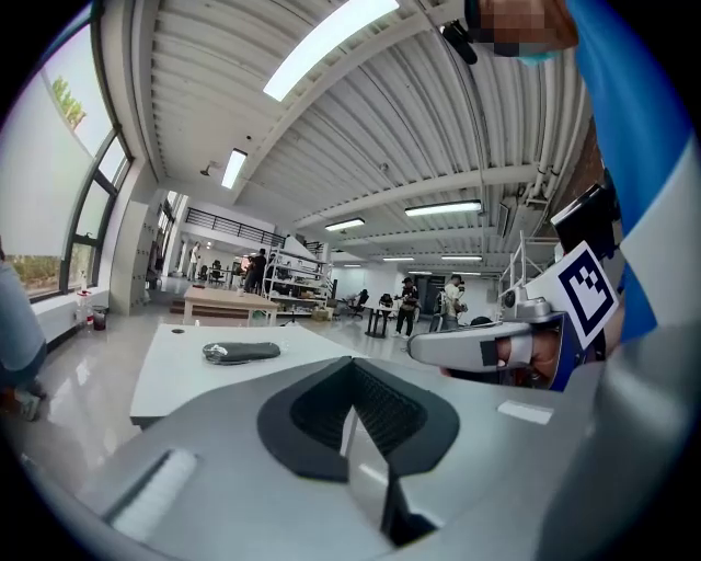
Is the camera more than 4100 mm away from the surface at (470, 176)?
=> no
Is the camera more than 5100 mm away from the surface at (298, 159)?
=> no
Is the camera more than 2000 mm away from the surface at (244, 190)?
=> yes
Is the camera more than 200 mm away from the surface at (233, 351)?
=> yes
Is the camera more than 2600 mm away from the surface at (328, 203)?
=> yes
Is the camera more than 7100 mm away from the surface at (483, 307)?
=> no
